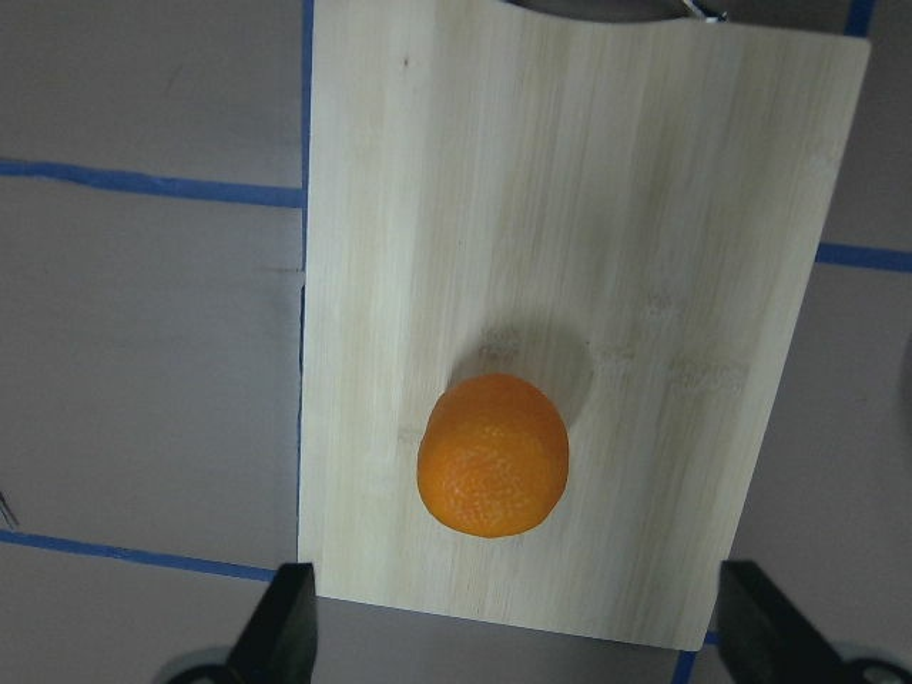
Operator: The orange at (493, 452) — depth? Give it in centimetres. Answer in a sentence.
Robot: The camera is 26.1 cm from the orange at (493, 452).
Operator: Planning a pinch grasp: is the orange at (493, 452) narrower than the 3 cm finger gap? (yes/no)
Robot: No
